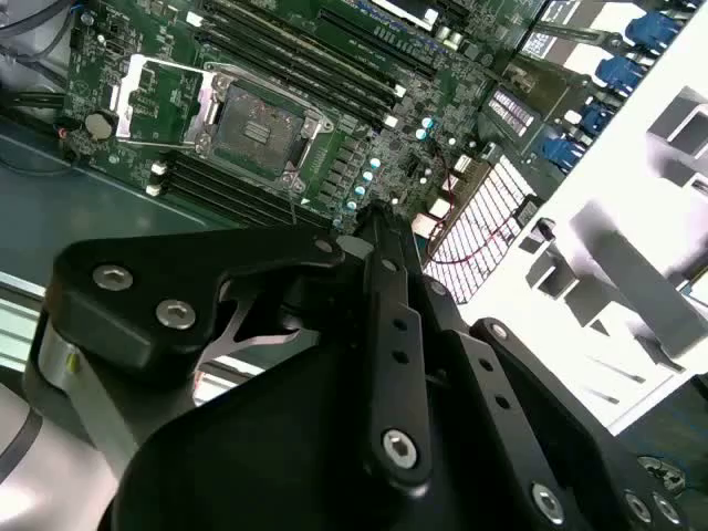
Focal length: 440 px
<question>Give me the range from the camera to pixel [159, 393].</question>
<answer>That's 73mm.</answer>
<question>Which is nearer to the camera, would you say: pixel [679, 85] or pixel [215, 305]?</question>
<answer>It looks like pixel [215, 305] is nearer.</answer>
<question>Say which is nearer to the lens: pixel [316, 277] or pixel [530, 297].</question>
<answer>It looks like pixel [316, 277] is nearer.</answer>
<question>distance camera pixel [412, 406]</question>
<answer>Somewhere near 74mm.</answer>
